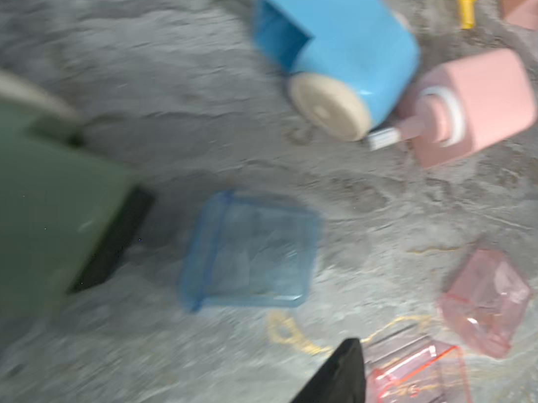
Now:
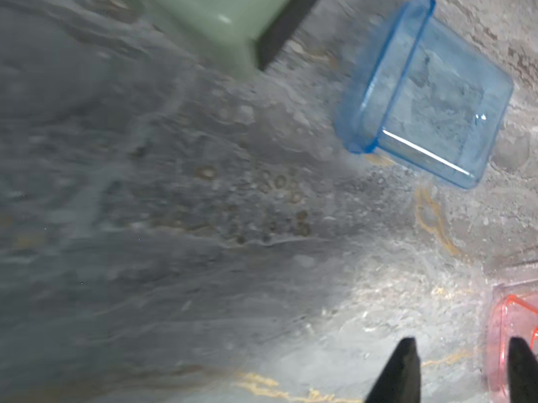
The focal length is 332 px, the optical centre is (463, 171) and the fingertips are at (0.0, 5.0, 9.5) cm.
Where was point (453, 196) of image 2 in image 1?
[303, 308]
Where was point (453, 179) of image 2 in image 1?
[280, 304]
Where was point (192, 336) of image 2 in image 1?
out of view
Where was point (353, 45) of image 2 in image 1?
[186, 230]
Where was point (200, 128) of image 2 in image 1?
[63, 336]
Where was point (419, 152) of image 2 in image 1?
[240, 298]
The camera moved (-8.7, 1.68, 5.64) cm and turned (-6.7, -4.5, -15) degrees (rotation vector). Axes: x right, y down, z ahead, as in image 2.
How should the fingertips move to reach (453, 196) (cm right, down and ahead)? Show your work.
In image 1: (303, 308)
Lens distortion: small
Corrected for the turn = (303, 308) rotated by (6.7, 4.5, 15) degrees = (316, 222)
Parallax in x = 316 - 453 = -137 px
Pixels from centre = 316 - 463 = -147 px
Depth = (focal length * move right - pixels from centre * move ahead) / parallax = (332 * (-8.7) - (-147) * 5.64) / (-137) = (-2888.4 - (-829.08)) / (-137) = -2059.32 / (-137) = 15.0 cm
Right of the camera = (x - centre x) * depth / focal length = (453 - 463) * 15.0 / 332 = -0.5 cm
Down from the camera = (y - centre y) * depth / focal length = (196 - 171) * 15.0 / 332 = 1.1 cm
Offset = (right, down, depth) - fingertips = (-0.5, 1.1, 15.0) - (0.0, 5.0, 9.5) = (-0.5, -3.9, 5.5) cm
Would the fingertips close on that exact spot? no
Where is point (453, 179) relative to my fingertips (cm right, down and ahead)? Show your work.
In image 1: (280, 304)
Lens distortion: small
Corrected for the turn = (280, 304) rotated by (6.7, 4.5, 15) degrees = (296, 213)
Parallax in x = 296 - 453 = -157 px
Pixels from centre = 296 - 463 = -167 px
Depth = (focal length * move right - pixels from centre * move ahead) / parallax = (332 * (-8.7) - (-167) * 5.64) / (-157) = (-2888.4 - (-941.88)) / (-157) = -1946.52 / (-157) = 12.4 cm
Right of the camera = (x - centre x) * depth / focal length = (453 - 463) * 12.4 / 332 = -0.4 cm
Down from the camera = (y - centre y) * depth / focal length = (179 - 171) * 12.4 / 332 = 0.3 cm
Offset = (right, down, depth) - fingertips = (-0.4, 0.3, 12.4) - (0.0, 5.0, 9.5) = (-0.4, -4.7, 2.9) cm
Would the fingertips close on that exact spot? no
